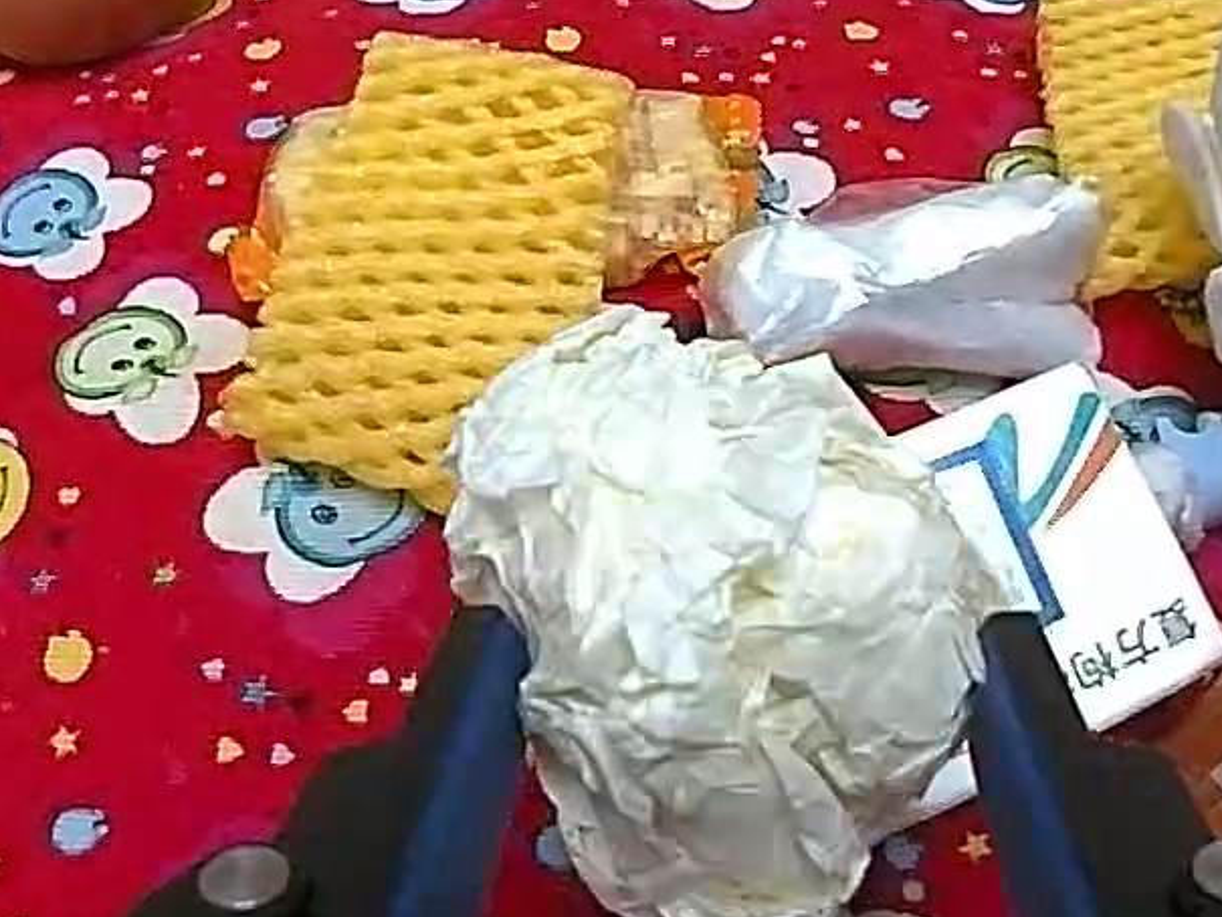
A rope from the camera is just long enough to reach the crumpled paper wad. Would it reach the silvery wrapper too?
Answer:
no
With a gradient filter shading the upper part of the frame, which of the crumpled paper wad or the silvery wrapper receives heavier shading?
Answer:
the silvery wrapper
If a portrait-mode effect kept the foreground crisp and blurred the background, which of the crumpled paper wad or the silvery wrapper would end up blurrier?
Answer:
the silvery wrapper
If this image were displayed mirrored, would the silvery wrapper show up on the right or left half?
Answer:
left
